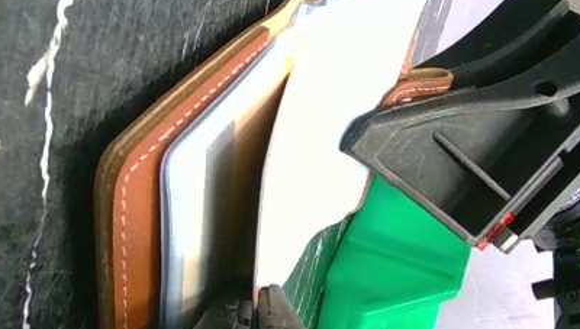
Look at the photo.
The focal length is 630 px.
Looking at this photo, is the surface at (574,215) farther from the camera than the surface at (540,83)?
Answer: Yep
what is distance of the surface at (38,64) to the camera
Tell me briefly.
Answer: Estimated at 72mm.
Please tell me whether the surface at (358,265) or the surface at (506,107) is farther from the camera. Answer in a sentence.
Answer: It's the surface at (358,265).
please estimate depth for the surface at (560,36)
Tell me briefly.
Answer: Around 262mm.
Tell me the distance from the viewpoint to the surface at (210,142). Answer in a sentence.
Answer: It's about 111mm away.
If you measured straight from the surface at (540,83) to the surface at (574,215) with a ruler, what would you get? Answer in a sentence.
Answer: It comes to 95mm.
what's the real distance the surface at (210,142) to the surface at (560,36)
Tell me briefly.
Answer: Approximately 201mm.
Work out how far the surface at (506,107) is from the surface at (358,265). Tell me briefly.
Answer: Estimated: 186mm.
